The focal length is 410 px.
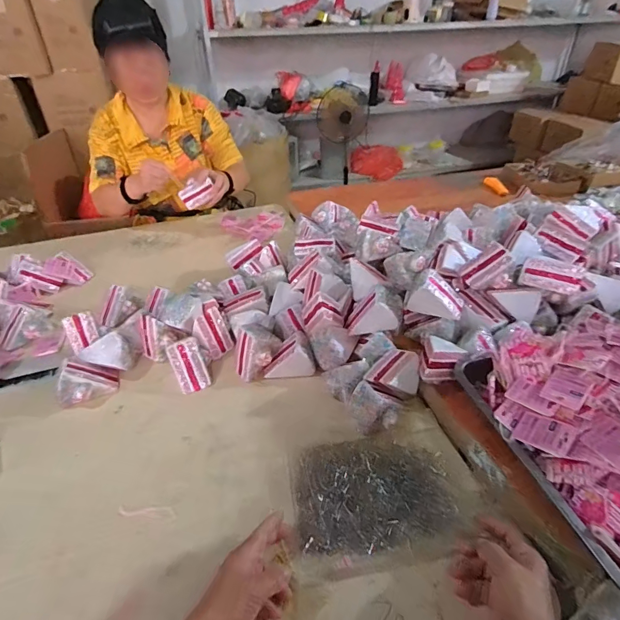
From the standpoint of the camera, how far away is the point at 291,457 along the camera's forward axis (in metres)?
0.59

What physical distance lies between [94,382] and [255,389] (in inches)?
10.94

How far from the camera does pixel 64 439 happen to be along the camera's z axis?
65.4 cm

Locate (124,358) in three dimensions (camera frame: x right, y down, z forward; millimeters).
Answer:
(-333, 88, 735)

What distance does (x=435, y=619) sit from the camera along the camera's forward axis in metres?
0.45

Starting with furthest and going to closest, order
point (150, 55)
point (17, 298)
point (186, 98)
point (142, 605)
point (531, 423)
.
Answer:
point (186, 98)
point (150, 55)
point (17, 298)
point (531, 423)
point (142, 605)

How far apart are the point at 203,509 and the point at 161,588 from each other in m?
0.10

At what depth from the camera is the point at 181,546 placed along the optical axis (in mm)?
513

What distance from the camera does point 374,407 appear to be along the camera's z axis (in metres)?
0.60

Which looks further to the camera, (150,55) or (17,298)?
(150,55)

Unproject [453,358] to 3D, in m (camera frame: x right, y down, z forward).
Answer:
(0.220, 0.075, 0.625)

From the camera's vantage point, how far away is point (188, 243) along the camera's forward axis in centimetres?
117.7

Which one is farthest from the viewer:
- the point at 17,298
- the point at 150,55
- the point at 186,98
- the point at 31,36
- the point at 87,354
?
the point at 31,36

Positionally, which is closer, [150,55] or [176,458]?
[176,458]

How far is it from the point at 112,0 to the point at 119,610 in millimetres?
1326

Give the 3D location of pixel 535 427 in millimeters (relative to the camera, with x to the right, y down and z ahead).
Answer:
(286, 149, 519)

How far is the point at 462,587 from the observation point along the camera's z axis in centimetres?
45.7

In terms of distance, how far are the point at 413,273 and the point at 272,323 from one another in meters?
0.28

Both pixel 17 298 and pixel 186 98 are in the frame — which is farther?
pixel 186 98

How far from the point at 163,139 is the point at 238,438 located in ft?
3.44

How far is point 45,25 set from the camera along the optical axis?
1897mm

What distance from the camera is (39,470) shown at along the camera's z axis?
2.023 ft

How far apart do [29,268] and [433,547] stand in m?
1.02
